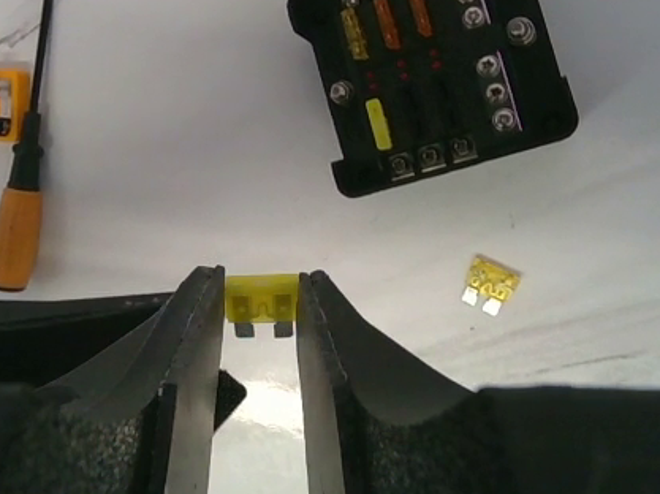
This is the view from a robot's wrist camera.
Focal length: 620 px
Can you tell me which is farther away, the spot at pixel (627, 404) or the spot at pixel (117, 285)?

the spot at pixel (117, 285)

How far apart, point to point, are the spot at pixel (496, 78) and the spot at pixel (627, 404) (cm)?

approx. 20.3 cm

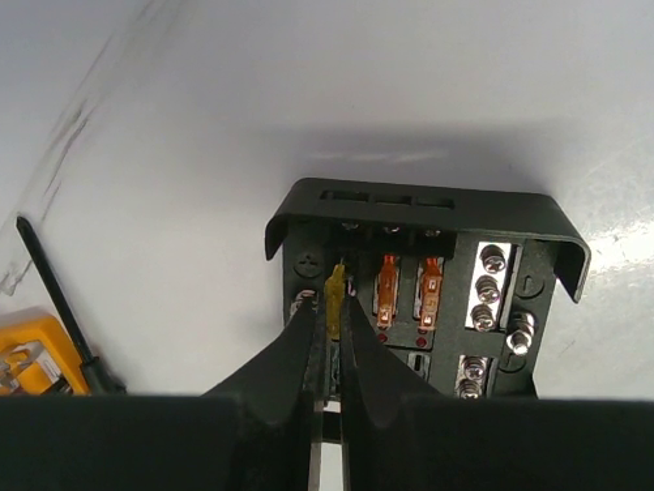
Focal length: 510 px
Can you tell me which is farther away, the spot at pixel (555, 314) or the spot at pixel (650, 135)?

the spot at pixel (555, 314)

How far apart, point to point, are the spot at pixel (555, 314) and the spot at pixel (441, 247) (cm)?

approx. 6.2 cm

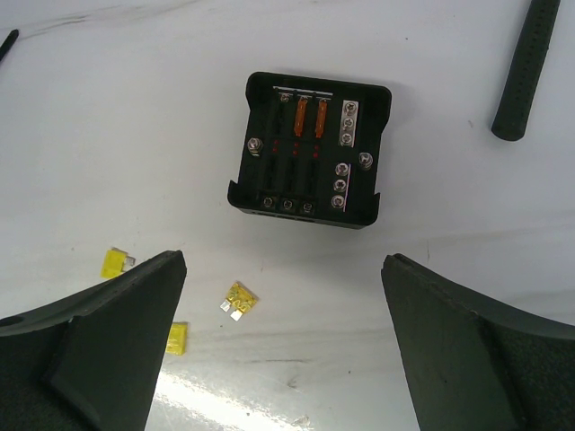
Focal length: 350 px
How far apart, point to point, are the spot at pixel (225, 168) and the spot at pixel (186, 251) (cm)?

approx. 6.3 cm

